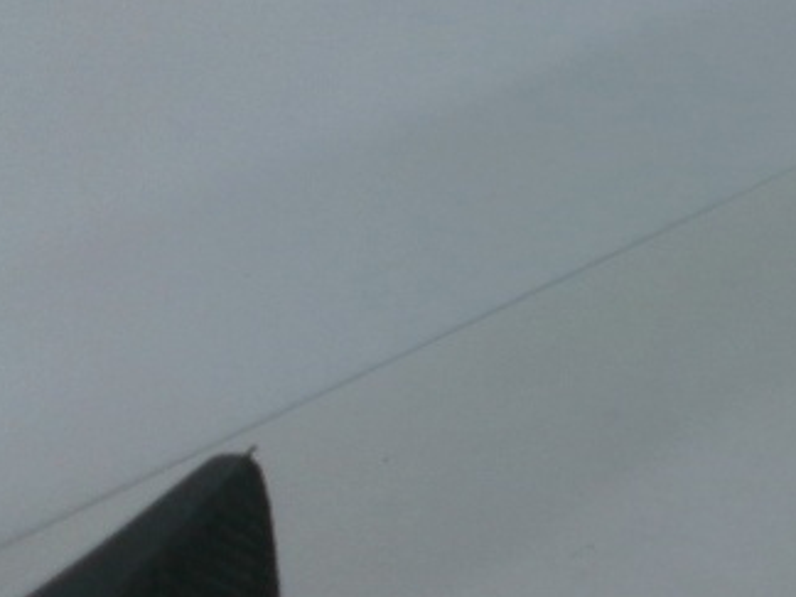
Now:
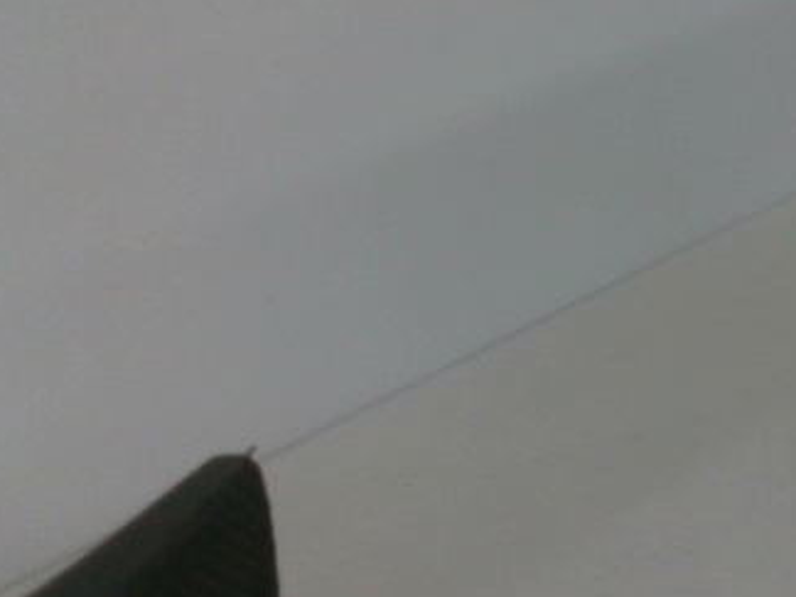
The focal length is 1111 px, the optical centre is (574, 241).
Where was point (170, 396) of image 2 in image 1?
[147, 367]
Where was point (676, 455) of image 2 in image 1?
[655, 433]
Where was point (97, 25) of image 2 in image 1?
out of view
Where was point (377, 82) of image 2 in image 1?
[360, 53]
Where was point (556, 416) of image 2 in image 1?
[535, 392]
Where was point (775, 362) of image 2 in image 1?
[754, 342]
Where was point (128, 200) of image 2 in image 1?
[107, 167]
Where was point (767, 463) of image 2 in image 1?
[745, 442]
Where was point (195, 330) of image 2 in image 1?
[173, 300]
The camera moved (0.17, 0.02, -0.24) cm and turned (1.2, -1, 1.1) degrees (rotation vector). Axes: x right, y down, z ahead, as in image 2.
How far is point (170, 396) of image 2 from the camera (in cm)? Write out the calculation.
In image 1: (147, 367)
Lens distortion: small
Without the rotation = (147, 367) rotated by (-1.2, 1, -1.1) degrees = (171, 398)
Shift in y = 398 - 396 = 2 px, too small to triangulate
Estimated depth ≈ 64.1 cm
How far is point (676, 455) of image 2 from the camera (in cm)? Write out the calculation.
In image 1: (655, 433)
Lens distortion: small
Without the rotation = (655, 433) rotated by (-1.2, 1, -1.1) degrees = (679, 456)
Shift in x = 679 - 676 = 3 px, too small to triangulate
Estimated depth ≈ 70.8 cm
